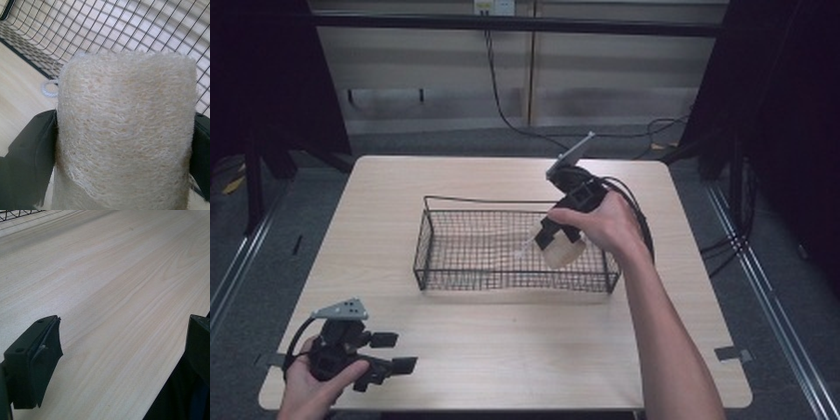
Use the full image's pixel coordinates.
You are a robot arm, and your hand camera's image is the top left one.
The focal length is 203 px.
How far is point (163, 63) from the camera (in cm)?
6.9
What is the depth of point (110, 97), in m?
0.07
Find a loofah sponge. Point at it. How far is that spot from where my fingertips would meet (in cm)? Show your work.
Where the fingertips would meet: pixel (115, 123), depth ≈ 11.2 cm
Loofah sponge: pixel (125, 139), depth ≈ 7.1 cm
Ahead = object depth - fingertip depth = 7.1 - 11.2 = -4.1 cm
Right of the fingertips ≈ 0.1 cm
Down from the fingertips ≈ 0.3 cm
Distance = √(ahead² + right² + down²) = √((-4.1)² + 0.1² + 0.3²) = 4.1 cm
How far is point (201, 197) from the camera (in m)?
0.23
